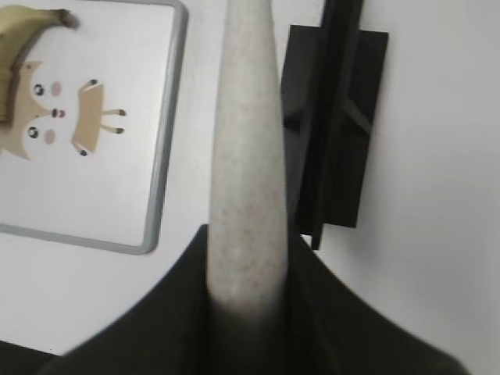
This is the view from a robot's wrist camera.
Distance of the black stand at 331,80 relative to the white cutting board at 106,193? Around 0.232 metres.
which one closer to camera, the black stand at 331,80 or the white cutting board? The black stand is closest.
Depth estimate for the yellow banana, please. Looks like 0.331 metres.
